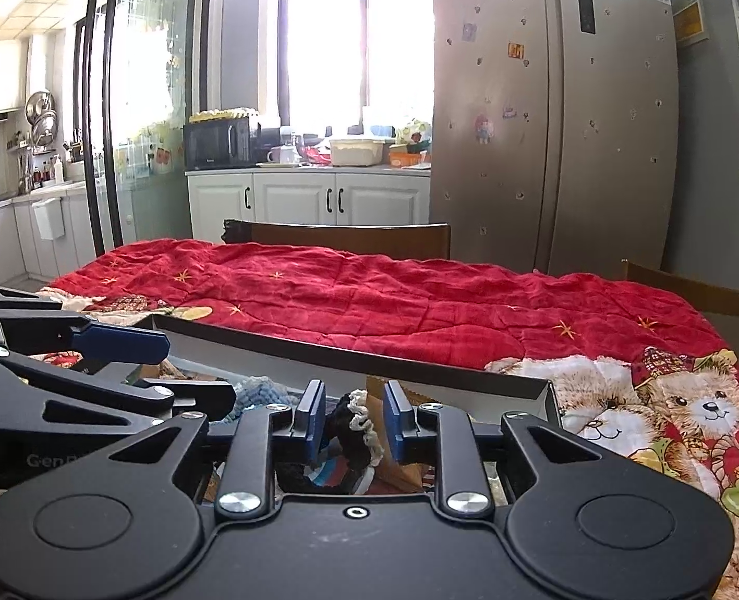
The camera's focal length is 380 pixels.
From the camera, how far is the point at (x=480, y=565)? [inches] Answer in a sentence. Measured from the camera, the point at (x=480, y=565) is 1.7 in away.
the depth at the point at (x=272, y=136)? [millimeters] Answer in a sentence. Measured from the camera, the point at (x=272, y=136) is 1943 mm away.
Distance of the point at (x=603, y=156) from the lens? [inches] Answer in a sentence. The range from the camera to the point at (x=603, y=156) is 42.2 in.
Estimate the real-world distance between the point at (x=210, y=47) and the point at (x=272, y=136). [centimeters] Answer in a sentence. The estimated distance from the point at (x=272, y=136) to the point at (x=210, y=47) is 81.7 cm.
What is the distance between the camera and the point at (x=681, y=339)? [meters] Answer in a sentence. The estimated depth of the point at (x=681, y=339) from the camera is 0.328 m.
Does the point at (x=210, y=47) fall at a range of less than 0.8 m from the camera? no
